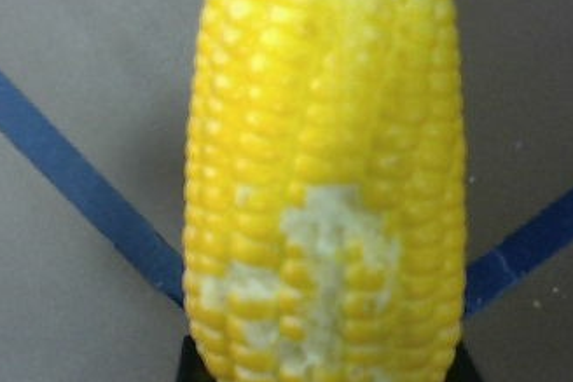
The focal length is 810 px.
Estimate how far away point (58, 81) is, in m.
0.175
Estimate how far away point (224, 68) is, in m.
0.122
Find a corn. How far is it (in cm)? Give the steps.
Position in the image: (327, 150)
Endpoints: (191, 107), (460, 107)
Size in the image = 460 - 191 = 269 px
True size ≈ 4.2 cm
Depth = focal length · true size / size in the image = 810 · 4.2 / 269 = 12.6 cm
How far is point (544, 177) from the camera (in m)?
0.177
